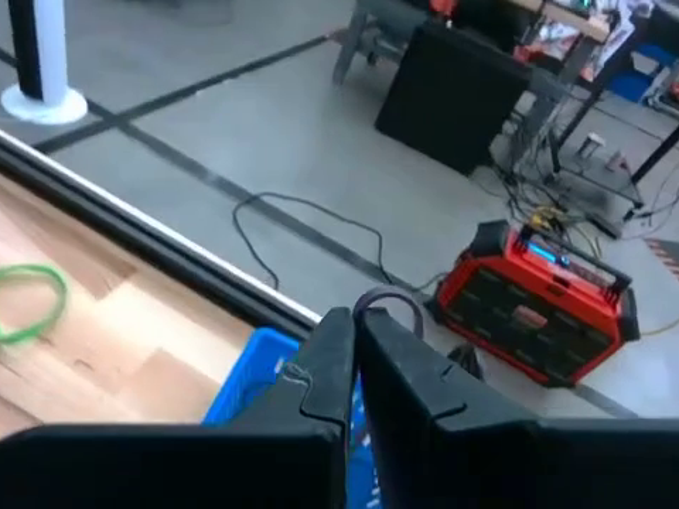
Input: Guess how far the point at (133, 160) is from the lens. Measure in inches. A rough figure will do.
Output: around 68 inches
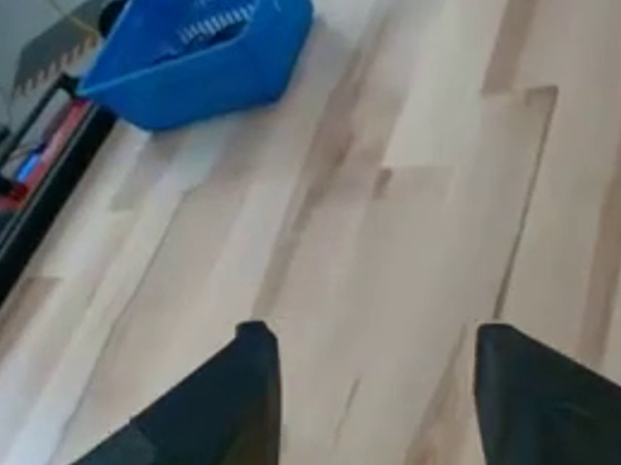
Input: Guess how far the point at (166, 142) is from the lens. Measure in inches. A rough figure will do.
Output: around 21 inches
